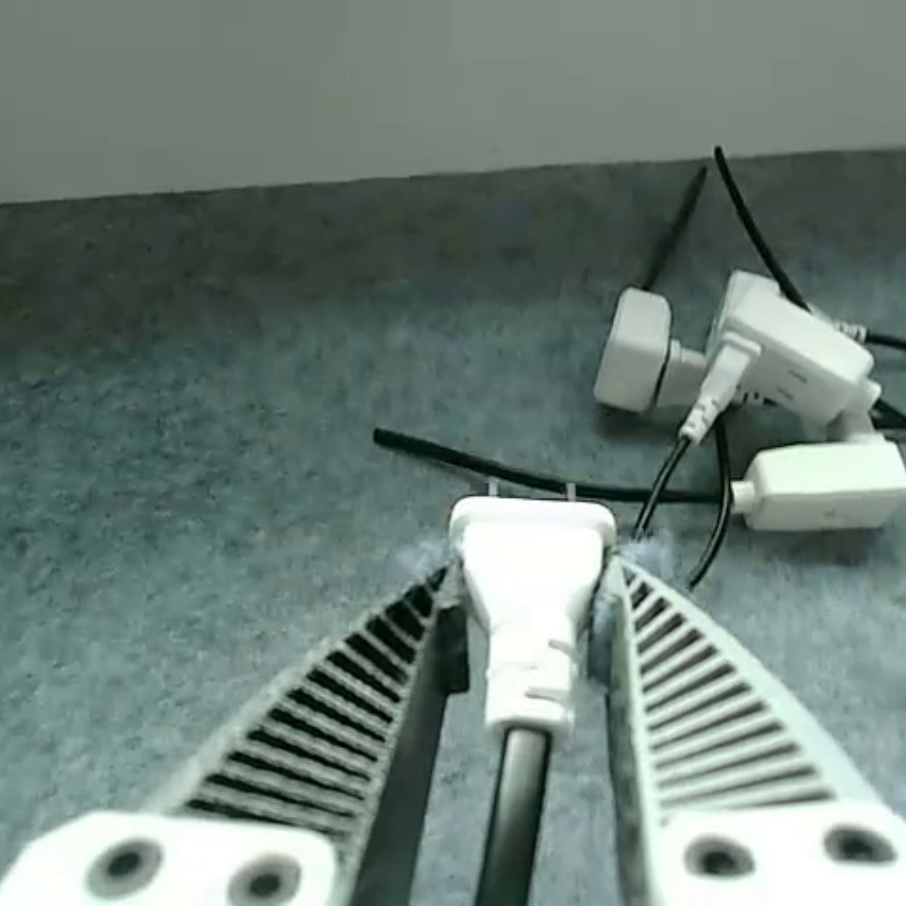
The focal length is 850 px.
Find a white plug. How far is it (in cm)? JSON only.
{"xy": [808, 486], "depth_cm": 27.6}
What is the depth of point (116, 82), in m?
0.353
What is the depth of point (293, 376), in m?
0.326
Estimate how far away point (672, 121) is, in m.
0.429
